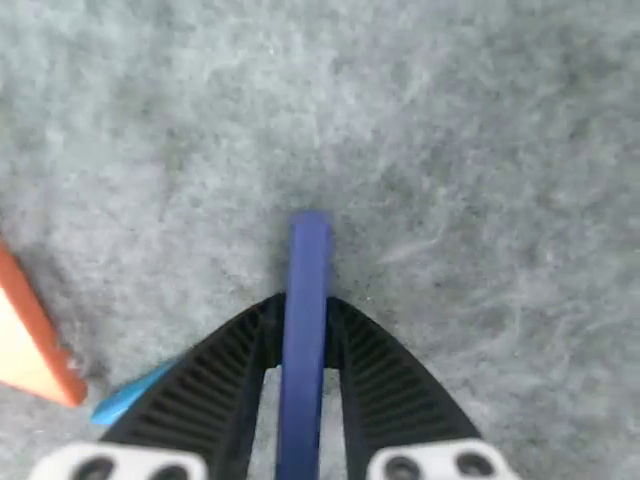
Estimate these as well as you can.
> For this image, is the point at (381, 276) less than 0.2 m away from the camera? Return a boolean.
True
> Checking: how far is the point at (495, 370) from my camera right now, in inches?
5.0 in from the camera.
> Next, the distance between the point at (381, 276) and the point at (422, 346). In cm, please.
Estimated: 2.4 cm.
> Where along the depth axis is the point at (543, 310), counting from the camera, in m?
The depth is 0.120 m.
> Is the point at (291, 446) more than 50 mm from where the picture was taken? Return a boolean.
True
